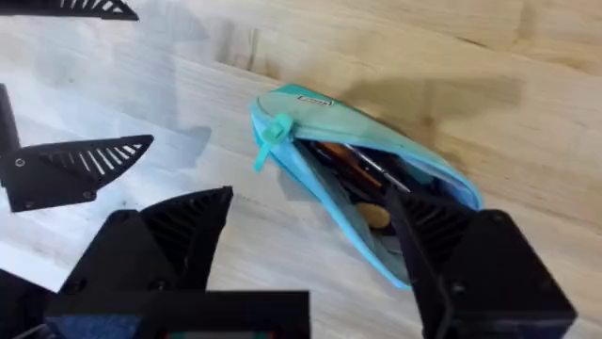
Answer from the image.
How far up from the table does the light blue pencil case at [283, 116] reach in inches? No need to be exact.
4 inches
